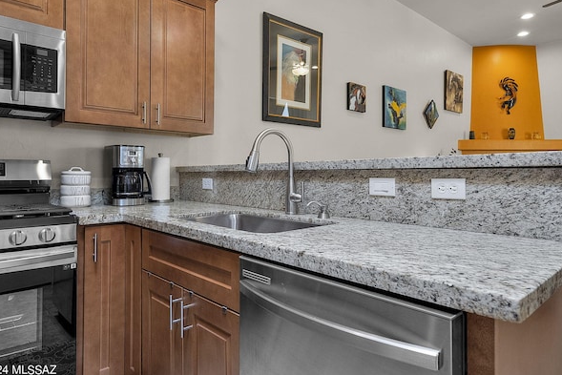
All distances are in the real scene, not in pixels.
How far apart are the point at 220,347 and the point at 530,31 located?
239 inches

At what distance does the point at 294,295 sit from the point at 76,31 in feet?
5.70

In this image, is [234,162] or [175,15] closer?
[175,15]

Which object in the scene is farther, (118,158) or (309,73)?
(309,73)

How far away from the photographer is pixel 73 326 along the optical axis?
162 cm

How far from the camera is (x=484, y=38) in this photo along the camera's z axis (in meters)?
5.48

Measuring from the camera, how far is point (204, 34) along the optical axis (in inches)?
91.5

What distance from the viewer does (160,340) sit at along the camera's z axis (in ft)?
4.98

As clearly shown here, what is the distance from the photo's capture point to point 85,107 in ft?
6.17

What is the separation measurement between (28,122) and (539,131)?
6474mm

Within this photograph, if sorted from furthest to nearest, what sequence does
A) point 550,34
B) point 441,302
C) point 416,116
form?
1. point 550,34
2. point 416,116
3. point 441,302

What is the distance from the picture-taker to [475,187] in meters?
1.22

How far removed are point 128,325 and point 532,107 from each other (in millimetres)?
6306

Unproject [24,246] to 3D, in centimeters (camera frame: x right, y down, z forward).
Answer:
(-102, 24, 150)

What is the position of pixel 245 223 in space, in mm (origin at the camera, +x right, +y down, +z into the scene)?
(-182, 186, 1935)

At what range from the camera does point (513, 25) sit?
5012 millimetres

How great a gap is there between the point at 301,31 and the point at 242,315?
2.70 meters

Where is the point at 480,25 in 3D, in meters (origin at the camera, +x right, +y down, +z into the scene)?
(2.64, -2.15, 4.99)

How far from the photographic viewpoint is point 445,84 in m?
5.06

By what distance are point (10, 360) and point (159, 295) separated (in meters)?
0.62

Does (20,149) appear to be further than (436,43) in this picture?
No

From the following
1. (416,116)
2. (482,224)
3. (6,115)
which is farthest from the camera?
(416,116)

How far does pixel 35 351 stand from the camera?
153 centimetres
